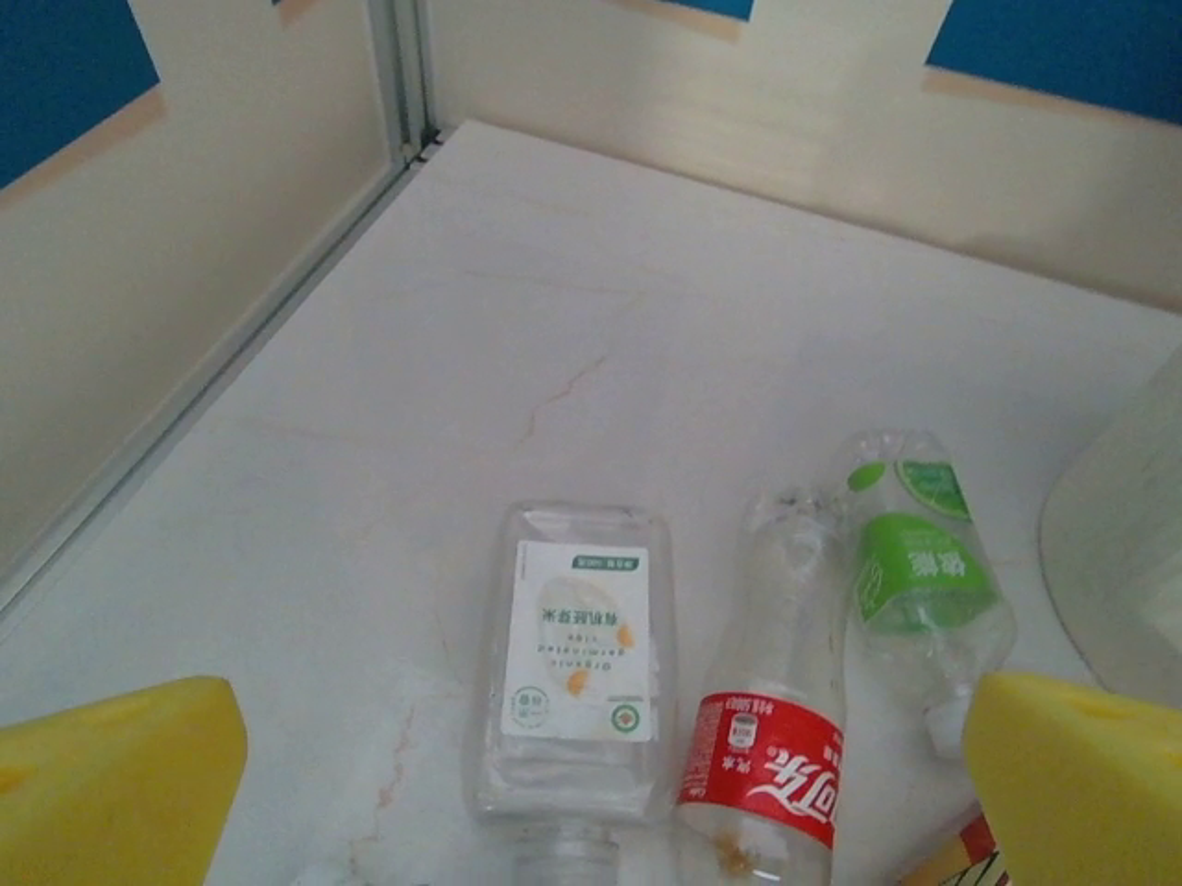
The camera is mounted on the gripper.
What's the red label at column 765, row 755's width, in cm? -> 5.7 cm
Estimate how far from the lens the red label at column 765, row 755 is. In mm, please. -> 279 mm
